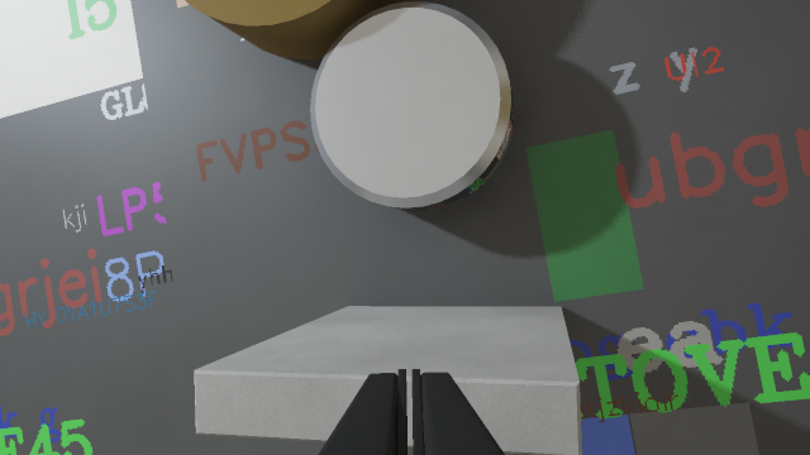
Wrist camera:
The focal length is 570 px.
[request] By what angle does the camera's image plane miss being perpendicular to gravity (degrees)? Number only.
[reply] 14
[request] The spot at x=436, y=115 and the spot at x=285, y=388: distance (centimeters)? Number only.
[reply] 12.6
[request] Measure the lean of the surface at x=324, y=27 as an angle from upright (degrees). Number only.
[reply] 0
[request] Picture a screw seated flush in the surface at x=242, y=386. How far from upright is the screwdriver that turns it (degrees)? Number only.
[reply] 0
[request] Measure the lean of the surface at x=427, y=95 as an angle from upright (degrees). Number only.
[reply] 90
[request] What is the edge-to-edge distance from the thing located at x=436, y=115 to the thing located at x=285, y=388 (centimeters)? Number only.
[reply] 4.4
